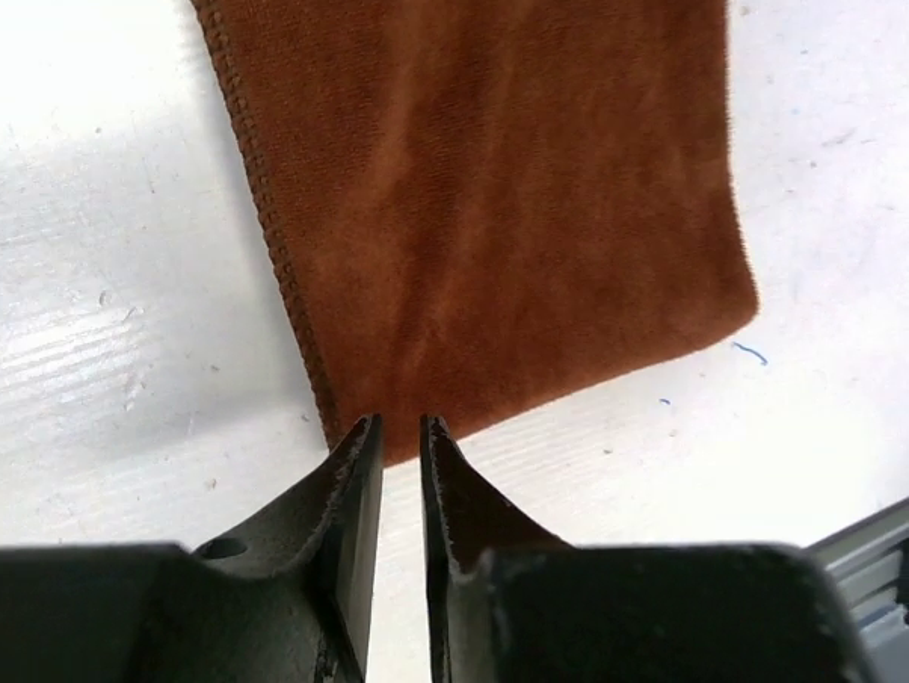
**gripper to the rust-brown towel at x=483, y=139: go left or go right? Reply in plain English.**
The rust-brown towel? right.

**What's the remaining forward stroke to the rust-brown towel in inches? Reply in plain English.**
2.8 inches or so.

